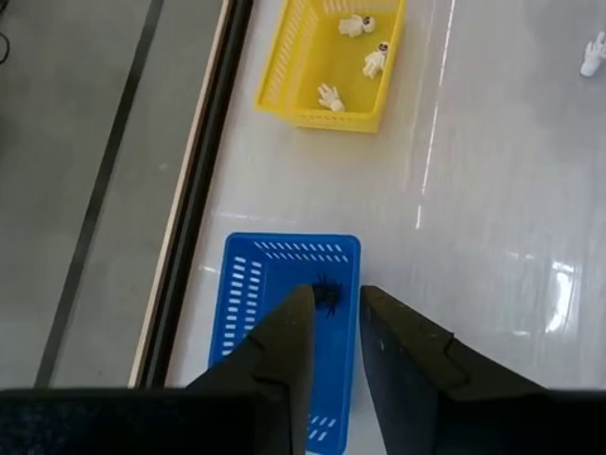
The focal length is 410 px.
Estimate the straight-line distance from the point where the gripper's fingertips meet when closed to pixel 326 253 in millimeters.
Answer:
227

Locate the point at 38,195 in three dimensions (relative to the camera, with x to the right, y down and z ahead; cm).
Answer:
(-119.0, -14.4, 181.7)

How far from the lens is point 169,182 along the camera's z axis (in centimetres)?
156.5

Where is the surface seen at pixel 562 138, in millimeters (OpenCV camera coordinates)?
(206, -70, 323)

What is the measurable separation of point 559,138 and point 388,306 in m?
0.31

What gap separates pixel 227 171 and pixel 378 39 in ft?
0.65

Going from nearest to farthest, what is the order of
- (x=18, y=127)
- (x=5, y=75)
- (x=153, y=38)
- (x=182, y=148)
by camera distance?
(x=182, y=148) < (x=153, y=38) < (x=18, y=127) < (x=5, y=75)

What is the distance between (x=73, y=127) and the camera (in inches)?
72.83

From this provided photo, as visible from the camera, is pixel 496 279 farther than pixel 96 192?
No

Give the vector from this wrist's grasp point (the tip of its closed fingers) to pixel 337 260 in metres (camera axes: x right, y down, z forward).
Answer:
(0.020, 0.009, 0.242)

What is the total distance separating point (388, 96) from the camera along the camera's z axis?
0.38 m

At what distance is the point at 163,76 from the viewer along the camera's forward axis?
1727mm

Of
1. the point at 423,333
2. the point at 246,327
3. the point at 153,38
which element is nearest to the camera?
the point at 423,333

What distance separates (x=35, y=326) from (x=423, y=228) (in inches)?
70.67

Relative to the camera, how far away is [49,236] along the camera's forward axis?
1.73 metres

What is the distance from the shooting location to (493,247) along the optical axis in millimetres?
323

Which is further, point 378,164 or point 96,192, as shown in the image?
point 96,192

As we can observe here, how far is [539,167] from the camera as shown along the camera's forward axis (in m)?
0.32

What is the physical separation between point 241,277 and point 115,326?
134.6 centimetres

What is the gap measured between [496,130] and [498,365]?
1.063 ft

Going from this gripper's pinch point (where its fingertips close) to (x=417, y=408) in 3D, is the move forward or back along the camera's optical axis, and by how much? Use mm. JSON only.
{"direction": "back", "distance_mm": 43}

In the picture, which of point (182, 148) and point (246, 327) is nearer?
point (246, 327)

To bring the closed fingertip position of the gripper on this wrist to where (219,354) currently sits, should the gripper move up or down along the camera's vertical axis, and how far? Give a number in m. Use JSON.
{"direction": "down", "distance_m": 0.081}

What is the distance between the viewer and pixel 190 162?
0.43 metres

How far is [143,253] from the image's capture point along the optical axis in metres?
1.53

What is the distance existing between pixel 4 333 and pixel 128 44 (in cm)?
136.8

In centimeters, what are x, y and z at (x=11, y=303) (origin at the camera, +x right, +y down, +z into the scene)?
(-124.0, 32.6, 171.3)
